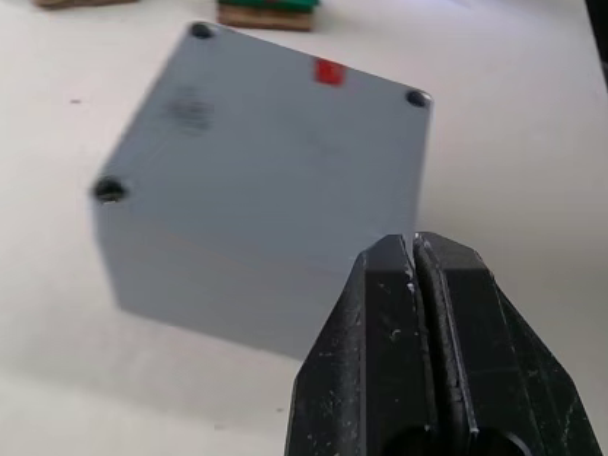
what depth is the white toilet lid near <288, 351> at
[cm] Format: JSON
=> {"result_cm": null}
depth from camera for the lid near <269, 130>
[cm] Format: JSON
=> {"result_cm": 15.9}
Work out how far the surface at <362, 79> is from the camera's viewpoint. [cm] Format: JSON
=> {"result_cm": 17.5}
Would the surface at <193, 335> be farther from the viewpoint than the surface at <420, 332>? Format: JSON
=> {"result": true}
